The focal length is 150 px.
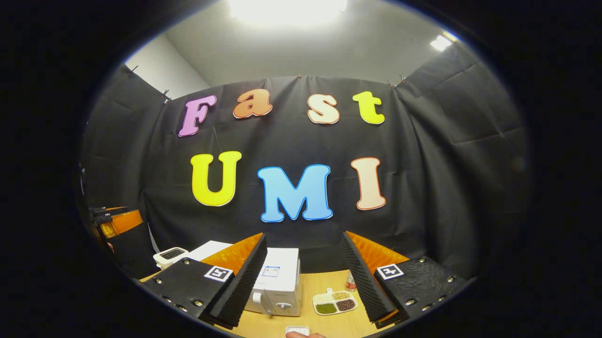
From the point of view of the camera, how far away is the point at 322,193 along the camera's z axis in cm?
72.6

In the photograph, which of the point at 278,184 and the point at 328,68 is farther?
the point at 328,68

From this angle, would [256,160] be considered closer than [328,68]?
Yes

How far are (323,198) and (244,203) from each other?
389 millimetres

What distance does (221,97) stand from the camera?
76.0 cm

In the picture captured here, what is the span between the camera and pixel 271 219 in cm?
69.1

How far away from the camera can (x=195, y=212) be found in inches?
25.43

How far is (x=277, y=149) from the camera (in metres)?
0.740

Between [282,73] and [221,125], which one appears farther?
[282,73]

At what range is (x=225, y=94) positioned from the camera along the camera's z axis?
30.18 inches

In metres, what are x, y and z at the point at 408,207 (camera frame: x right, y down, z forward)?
(0.597, 0.229, 0.670)

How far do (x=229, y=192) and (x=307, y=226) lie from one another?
42.8cm

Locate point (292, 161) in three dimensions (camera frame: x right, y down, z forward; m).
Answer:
(-0.046, -0.057, 0.739)

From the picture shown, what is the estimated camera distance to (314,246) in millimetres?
675

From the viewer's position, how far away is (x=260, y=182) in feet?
2.327

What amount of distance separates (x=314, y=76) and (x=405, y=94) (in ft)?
2.140

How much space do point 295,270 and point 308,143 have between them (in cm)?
63.7

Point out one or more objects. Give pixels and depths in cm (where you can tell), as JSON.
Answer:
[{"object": "white dish", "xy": [297, 330]}, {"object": "small white tray", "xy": [334, 301]}, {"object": "microwave", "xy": [278, 282], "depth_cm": 30.1}, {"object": "small jar", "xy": [351, 282]}, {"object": "white appliance", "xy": [170, 256]}]
